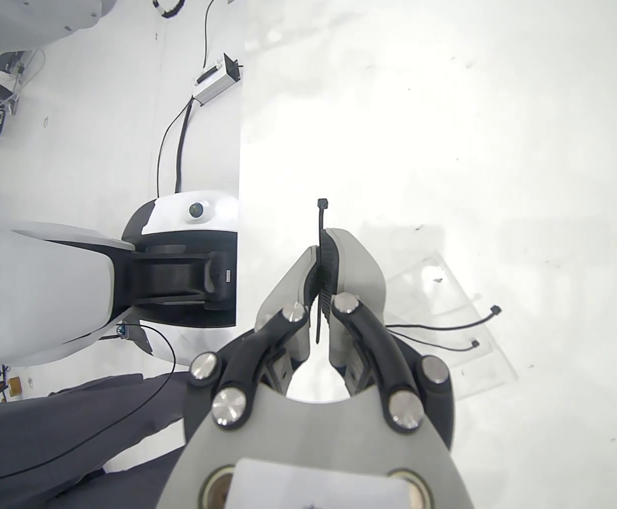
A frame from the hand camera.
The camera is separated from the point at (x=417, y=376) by 68 millimeters.
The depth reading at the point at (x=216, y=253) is 828 millimeters.
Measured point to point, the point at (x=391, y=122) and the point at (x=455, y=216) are 99 millimeters apart.
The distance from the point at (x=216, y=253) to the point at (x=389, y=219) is 732 millimeters.
